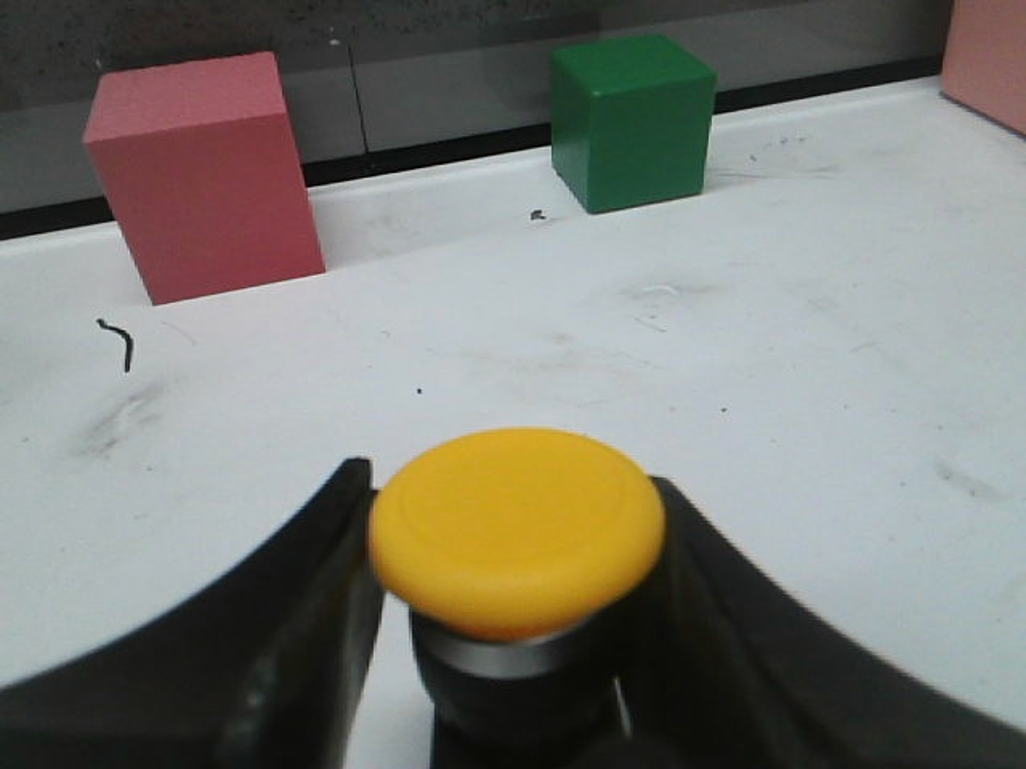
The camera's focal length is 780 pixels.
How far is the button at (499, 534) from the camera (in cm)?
9.6
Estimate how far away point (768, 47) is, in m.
0.366
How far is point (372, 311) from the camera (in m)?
0.263
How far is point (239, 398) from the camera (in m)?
0.232
